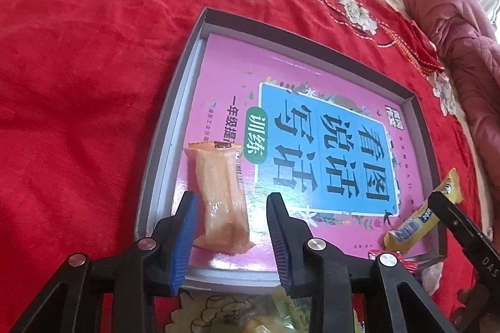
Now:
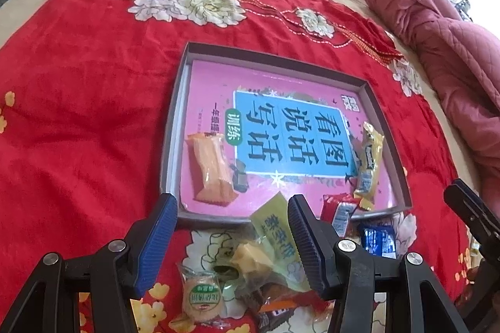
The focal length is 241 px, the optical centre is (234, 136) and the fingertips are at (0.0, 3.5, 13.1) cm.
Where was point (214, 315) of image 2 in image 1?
out of view
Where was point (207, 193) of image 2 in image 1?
[209, 238]
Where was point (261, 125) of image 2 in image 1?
[293, 136]
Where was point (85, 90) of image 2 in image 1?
[55, 60]
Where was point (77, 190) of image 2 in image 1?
[24, 208]
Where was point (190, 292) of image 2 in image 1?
out of view
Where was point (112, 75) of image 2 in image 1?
[94, 42]
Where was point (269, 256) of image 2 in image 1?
out of view
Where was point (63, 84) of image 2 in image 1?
[30, 50]
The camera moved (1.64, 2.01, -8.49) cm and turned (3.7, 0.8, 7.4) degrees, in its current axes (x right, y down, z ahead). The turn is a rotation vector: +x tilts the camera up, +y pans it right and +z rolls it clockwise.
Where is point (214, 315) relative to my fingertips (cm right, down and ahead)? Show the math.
Same point in image 1: out of view, so can't triangulate
Estimated depth ≈ 15.7 cm
Right of the camera ≈ -1.7 cm
Down from the camera ≈ 14.7 cm
Offset = (right, down, depth) - fingertips = (-1.7, 14.7, 15.7) - (0.0, 3.5, 13.1) = (-1.7, 11.2, 2.6) cm
Would closing now pinch that exact spot? no
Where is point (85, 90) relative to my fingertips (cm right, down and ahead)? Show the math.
Same point in image 1: (55, 60)
Lens distortion: too large to triangulate
Estimated depth ≈ 23.9 cm
Right of the camera ≈ -17.4 cm
Down from the camera ≈ -5.5 cm
Offset = (right, down, depth) - fingertips = (-17.4, -5.5, 23.9) - (0.0, 3.5, 13.1) = (-17.4, -9.0, 10.8) cm
Would closing now pinch that exact spot? no
